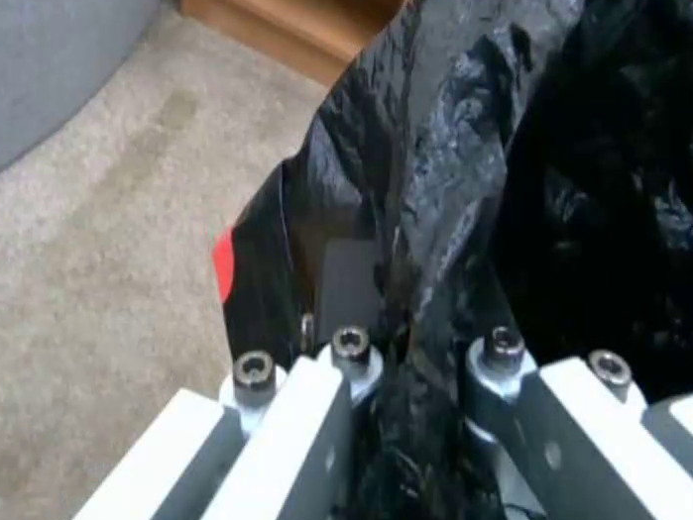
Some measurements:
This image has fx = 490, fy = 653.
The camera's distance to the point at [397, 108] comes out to 126mm.
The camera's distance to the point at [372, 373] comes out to 99mm.
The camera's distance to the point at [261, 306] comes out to 153mm.
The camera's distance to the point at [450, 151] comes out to 108mm.
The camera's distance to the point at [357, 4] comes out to 1041mm.
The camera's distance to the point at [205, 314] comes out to 524mm.
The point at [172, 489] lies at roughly 73mm from the camera.
